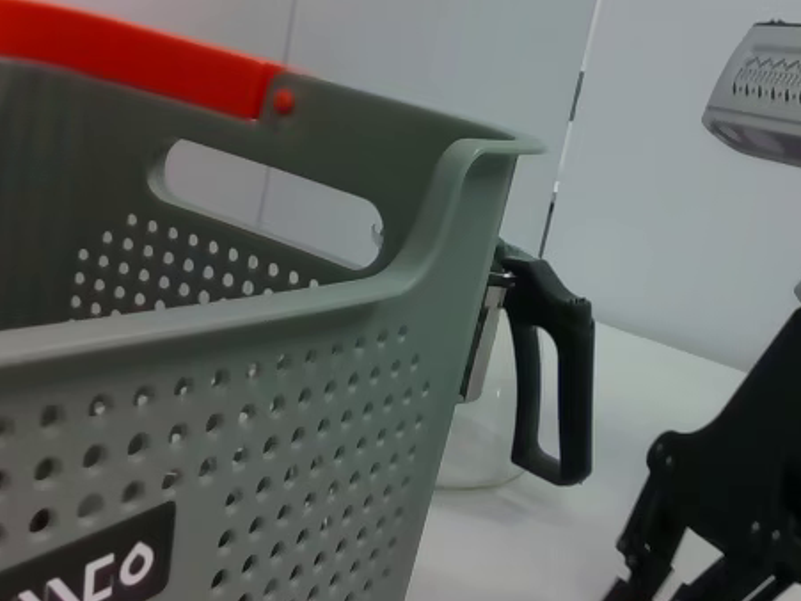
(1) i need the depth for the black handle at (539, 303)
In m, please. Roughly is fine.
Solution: About 0.52 m.
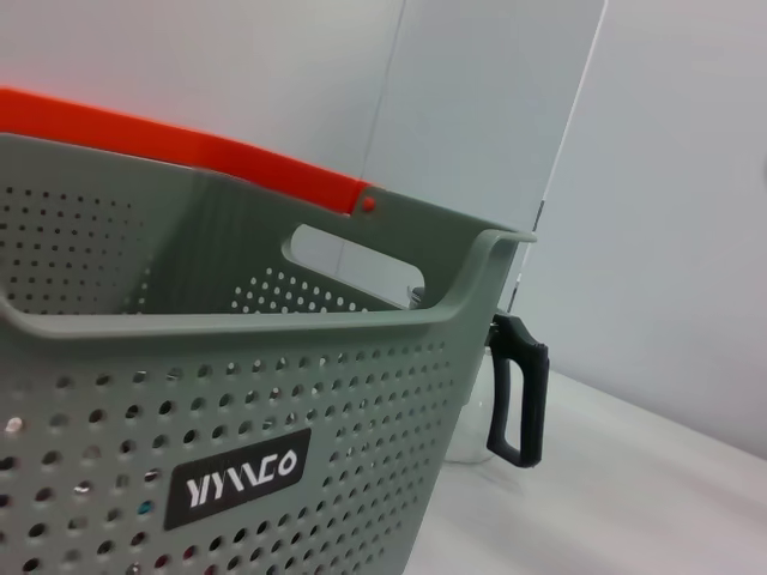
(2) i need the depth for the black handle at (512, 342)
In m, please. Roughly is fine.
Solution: About 0.54 m.
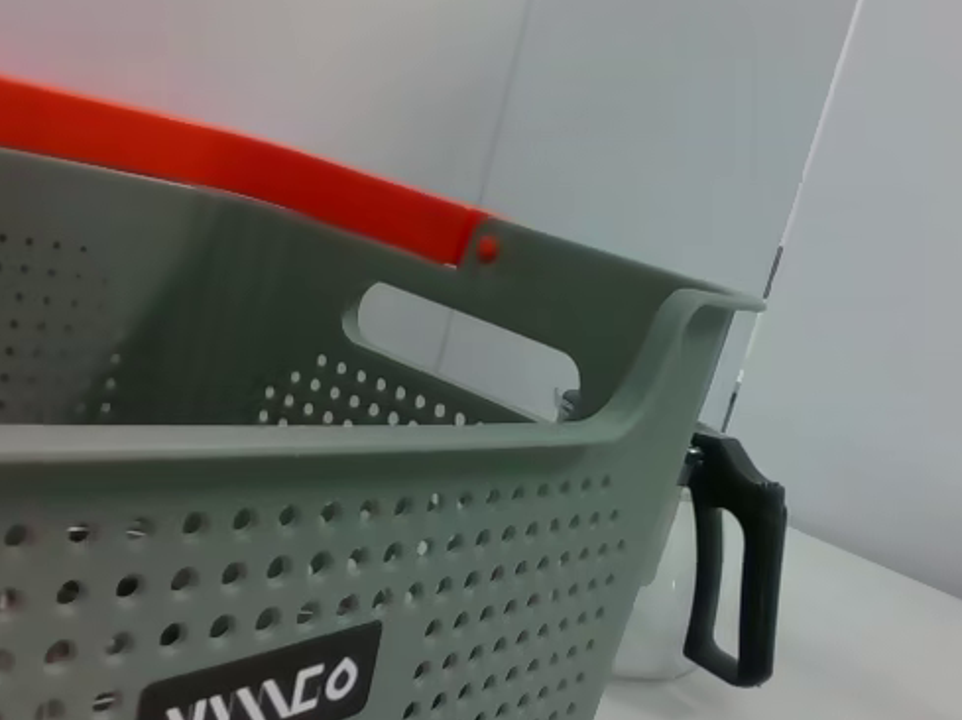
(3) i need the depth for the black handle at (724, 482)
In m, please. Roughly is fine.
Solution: About 0.53 m.
